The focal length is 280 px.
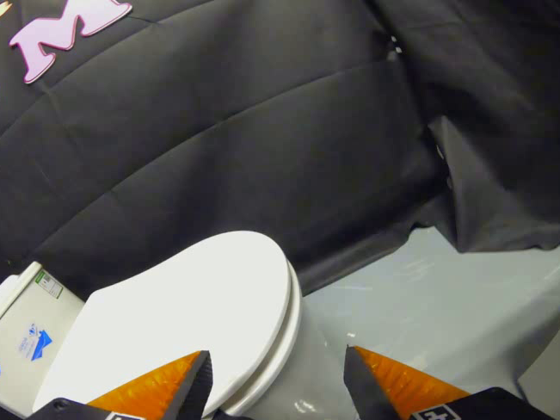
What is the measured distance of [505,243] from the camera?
397 millimetres

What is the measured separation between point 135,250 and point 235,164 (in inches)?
13.08

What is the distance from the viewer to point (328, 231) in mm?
657

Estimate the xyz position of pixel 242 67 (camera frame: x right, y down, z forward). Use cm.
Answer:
(-7.9, -35.2, 51.5)

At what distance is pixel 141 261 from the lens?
60.4cm

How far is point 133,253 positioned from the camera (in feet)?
1.945

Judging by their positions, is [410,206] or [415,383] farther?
[410,206]

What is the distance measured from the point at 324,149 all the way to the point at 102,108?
50.7cm

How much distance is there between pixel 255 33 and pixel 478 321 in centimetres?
74.3

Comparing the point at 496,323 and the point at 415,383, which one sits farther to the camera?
the point at 496,323

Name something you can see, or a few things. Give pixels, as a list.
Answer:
- toilet lid (187, 309)

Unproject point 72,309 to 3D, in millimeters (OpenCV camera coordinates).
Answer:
(-483, 251, 466)

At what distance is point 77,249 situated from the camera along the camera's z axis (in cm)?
55.2

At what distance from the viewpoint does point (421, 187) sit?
0.660m

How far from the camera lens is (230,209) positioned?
23.85 inches

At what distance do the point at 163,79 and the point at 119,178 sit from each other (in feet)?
0.868

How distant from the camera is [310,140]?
0.582m

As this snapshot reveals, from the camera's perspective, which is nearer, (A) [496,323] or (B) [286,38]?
(A) [496,323]
